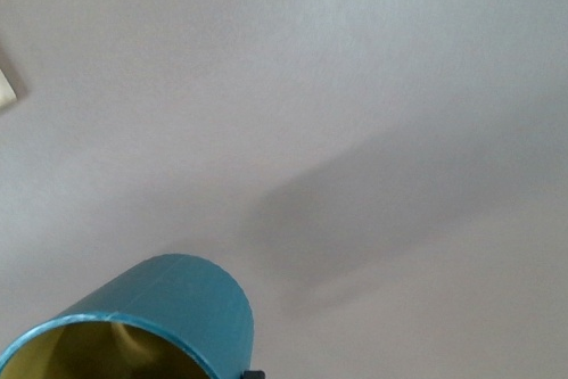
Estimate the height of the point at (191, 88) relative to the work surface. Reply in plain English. It's 0.0 cm up.
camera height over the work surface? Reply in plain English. It's 30.5 cm up.
